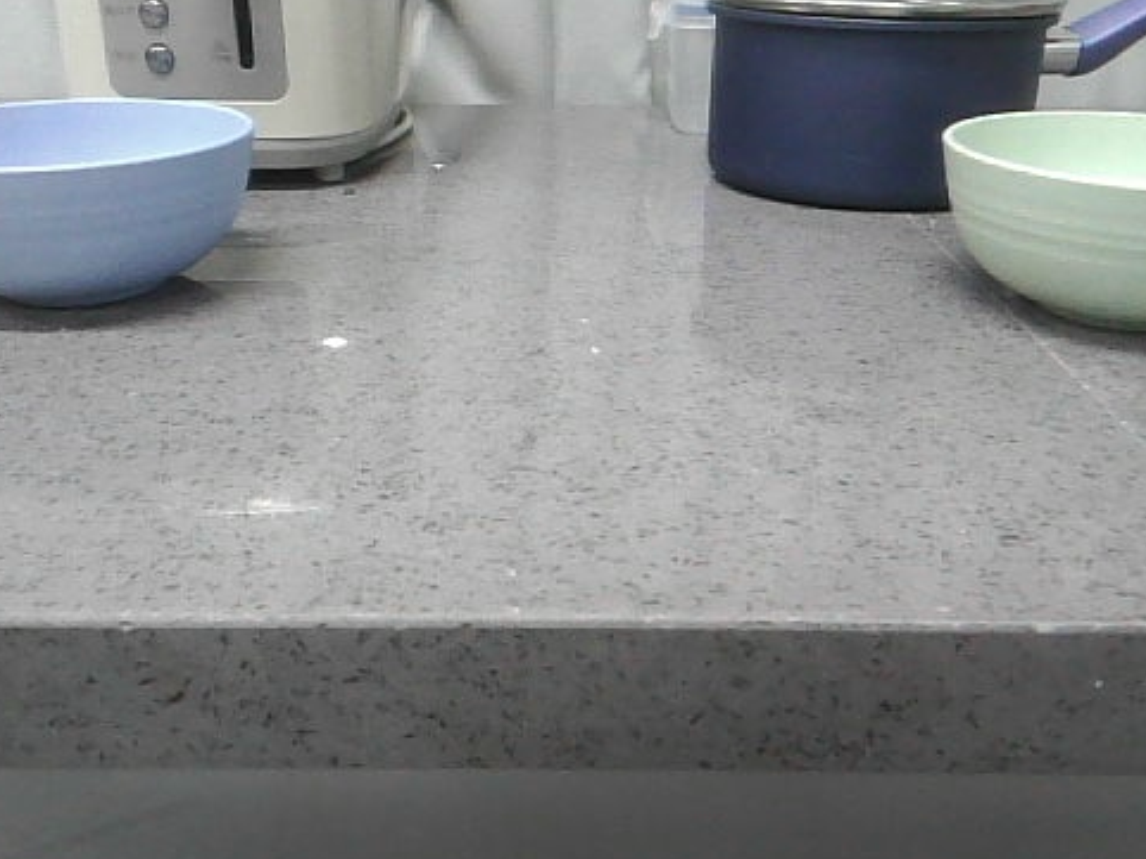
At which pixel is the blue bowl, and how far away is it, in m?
(48, 203), 0.371 m
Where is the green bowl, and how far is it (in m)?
(1116, 220), 0.355 m
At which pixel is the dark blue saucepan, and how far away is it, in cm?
(816, 113), 53.3 cm
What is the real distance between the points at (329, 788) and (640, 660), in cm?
9.1
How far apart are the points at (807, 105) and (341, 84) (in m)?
0.22
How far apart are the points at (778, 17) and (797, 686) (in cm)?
37.3
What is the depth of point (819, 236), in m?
0.55
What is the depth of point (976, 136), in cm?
45.3
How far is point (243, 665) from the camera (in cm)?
24.7
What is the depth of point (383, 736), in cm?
25.4
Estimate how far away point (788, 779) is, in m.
0.28
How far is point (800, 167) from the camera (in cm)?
54.6
